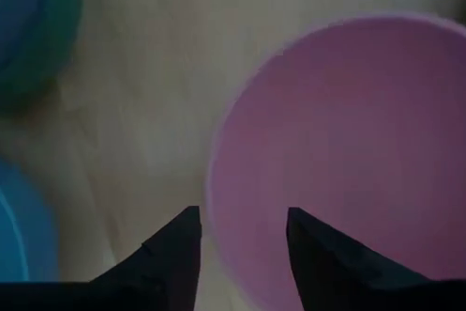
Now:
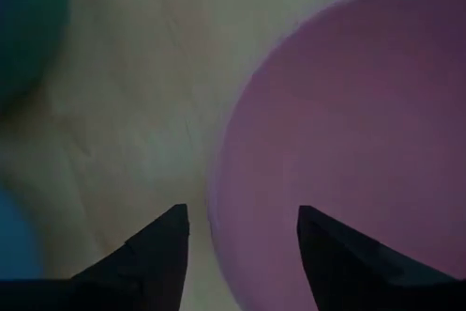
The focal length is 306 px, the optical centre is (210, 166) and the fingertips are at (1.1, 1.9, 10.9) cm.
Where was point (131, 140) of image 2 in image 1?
[135, 135]
